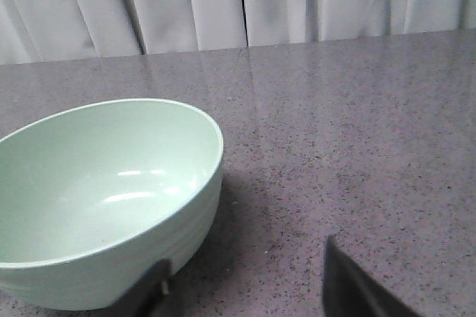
the bowl located at (103, 190) distance from fingertips - 0.30 metres
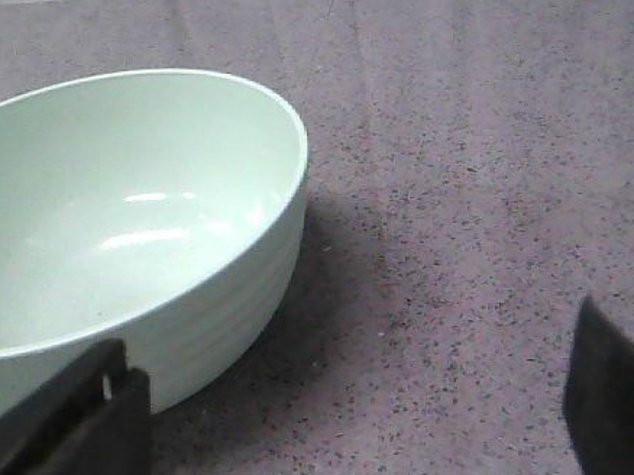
the bowl located at (126, 204) distance from fingertips - 0.30 metres
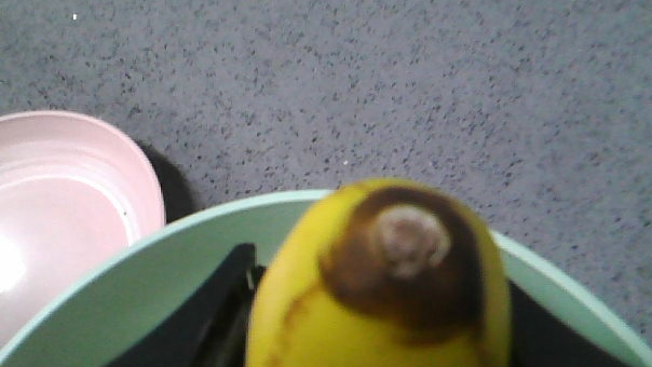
the bowl located at (121, 301) distance from fingertips - 0.09 metres
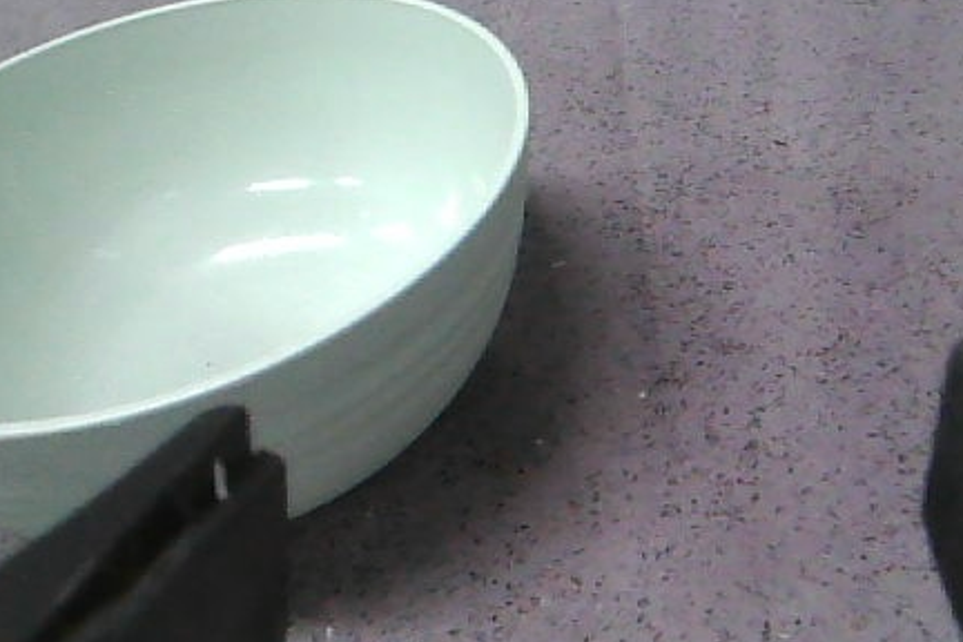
the bowl located at (239, 199) distance from fingertips - 0.30 metres
